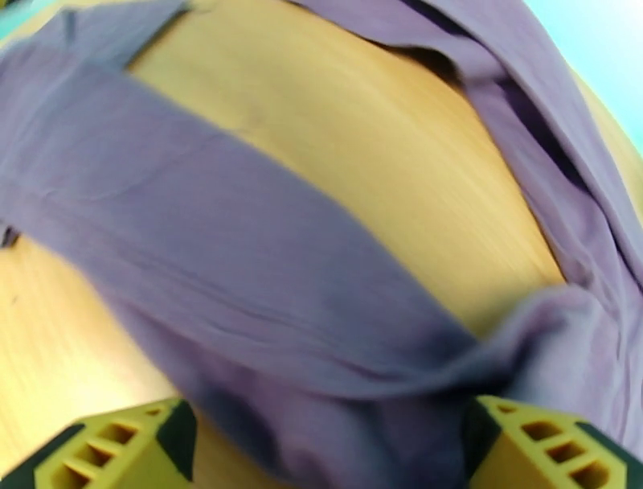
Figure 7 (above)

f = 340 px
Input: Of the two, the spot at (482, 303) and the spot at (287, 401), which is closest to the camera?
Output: the spot at (287, 401)
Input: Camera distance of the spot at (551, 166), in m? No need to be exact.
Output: 0.19 m
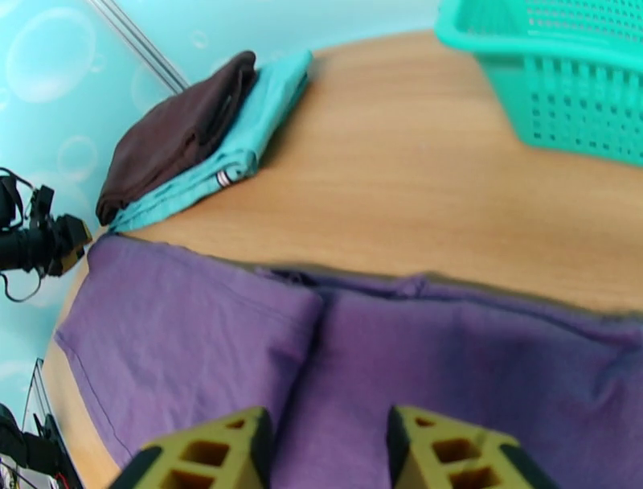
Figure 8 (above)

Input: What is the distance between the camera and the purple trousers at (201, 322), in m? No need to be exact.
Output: 0.25 m
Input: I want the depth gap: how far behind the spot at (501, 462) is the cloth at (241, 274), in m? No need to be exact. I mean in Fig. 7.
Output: 0.06 m
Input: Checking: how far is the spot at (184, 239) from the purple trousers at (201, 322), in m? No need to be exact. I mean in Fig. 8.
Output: 0.13 m
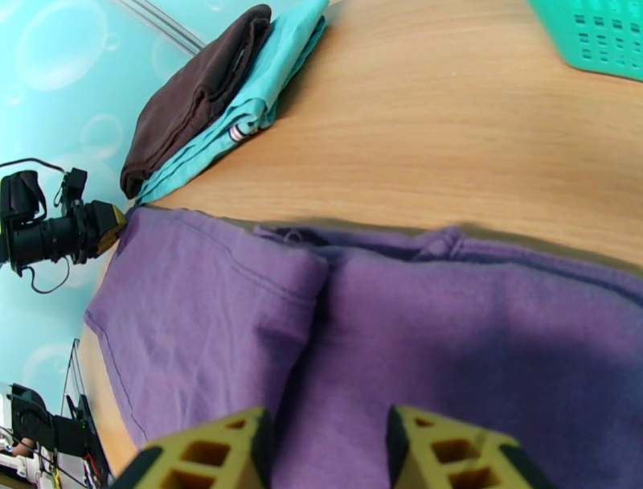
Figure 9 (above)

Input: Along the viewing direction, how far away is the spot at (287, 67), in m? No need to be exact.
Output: 0.27 m
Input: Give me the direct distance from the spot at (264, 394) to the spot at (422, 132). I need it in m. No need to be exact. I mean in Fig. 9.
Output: 0.16 m
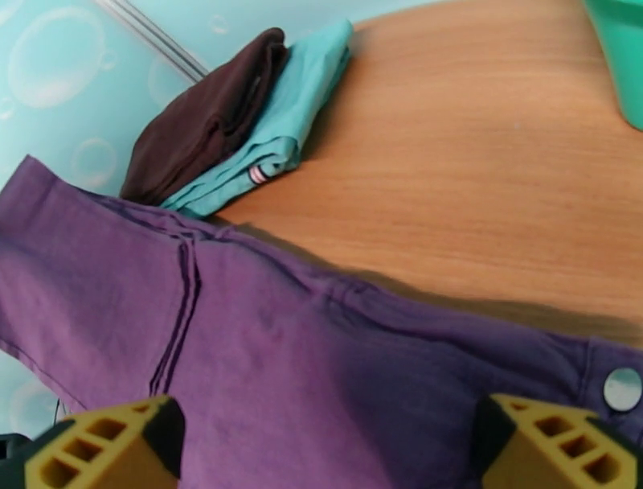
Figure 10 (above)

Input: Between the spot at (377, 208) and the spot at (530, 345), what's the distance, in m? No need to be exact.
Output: 0.12 m
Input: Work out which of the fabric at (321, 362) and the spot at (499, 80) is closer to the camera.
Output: the fabric at (321, 362)
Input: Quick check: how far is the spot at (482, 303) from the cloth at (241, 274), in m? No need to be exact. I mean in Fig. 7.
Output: 0.11 m
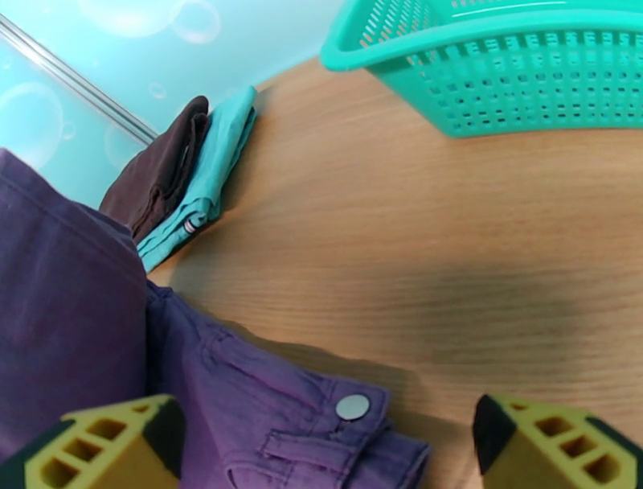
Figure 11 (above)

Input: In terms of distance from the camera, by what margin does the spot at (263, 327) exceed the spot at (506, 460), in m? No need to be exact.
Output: 0.18 m
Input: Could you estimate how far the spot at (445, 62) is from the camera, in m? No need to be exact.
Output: 0.14 m
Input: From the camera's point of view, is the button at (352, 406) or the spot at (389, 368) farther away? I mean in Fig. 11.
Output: the spot at (389, 368)
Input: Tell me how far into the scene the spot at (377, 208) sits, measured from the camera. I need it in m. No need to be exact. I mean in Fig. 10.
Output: 0.21 m
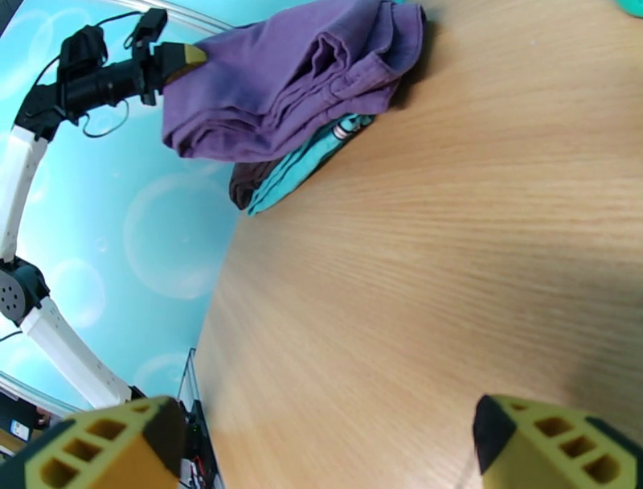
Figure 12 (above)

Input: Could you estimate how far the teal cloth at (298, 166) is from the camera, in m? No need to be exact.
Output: 0.38 m
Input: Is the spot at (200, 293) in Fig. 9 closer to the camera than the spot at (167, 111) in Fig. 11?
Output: yes
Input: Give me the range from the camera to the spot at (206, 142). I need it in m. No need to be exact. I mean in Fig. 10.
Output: 0.29 m
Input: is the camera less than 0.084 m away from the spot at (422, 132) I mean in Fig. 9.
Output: no
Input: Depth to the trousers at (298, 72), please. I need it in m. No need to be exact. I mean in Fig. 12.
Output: 0.30 m
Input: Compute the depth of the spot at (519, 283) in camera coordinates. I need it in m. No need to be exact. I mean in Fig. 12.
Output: 0.13 m
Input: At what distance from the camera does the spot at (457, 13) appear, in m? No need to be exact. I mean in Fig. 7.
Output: 0.17 m
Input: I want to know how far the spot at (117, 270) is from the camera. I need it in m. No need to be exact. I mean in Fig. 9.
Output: 0.42 m
